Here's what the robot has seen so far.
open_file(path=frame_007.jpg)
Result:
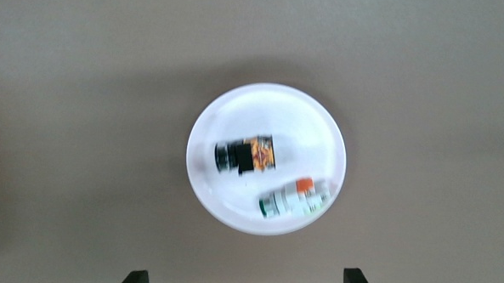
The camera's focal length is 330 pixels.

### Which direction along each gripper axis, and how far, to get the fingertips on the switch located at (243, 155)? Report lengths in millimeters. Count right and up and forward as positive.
[-14, 36, 209]

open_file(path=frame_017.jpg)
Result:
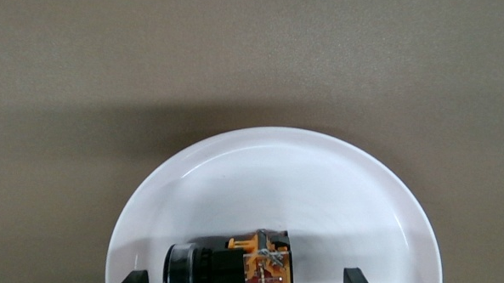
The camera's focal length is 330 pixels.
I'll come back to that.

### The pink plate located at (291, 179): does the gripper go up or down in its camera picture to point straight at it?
up

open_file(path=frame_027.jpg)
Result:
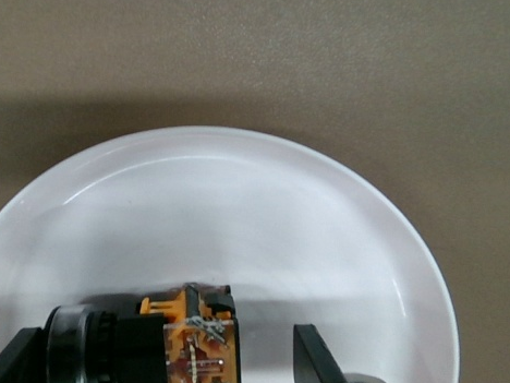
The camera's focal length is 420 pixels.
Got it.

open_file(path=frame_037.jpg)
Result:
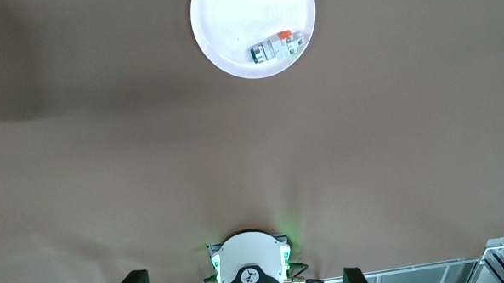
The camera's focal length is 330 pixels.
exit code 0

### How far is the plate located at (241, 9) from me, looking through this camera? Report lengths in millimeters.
490

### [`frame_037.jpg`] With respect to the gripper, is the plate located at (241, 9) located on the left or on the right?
left

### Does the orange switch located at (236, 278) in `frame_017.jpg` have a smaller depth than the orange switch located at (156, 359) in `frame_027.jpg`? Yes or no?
no

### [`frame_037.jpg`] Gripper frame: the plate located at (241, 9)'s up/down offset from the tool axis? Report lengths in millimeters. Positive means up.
238

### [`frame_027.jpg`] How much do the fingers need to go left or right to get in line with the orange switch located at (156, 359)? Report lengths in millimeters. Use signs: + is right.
-3

